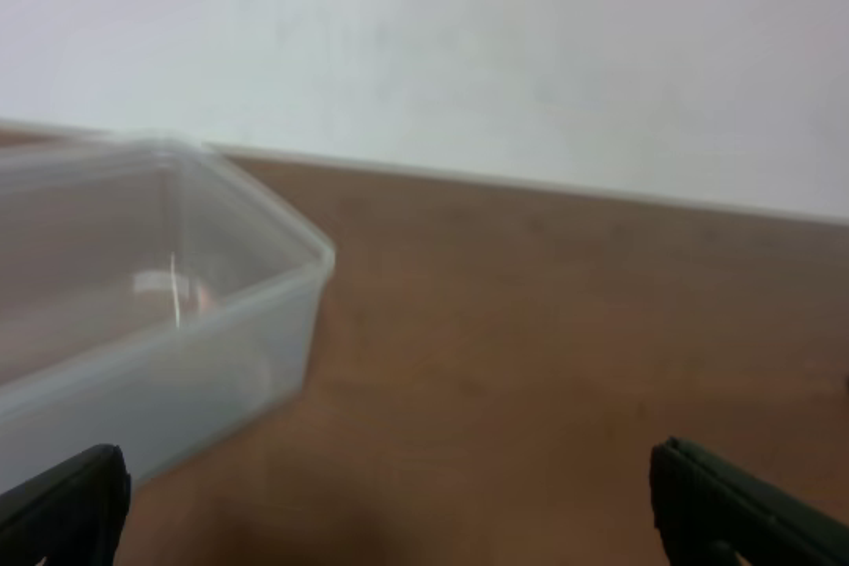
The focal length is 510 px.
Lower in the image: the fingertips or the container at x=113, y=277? the fingertips
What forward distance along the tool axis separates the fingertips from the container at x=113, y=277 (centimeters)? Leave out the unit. 25.5
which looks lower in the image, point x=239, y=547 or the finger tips point x=239, y=547
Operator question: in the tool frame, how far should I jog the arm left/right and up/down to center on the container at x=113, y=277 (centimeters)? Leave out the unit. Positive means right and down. (-20.7, 8.2)
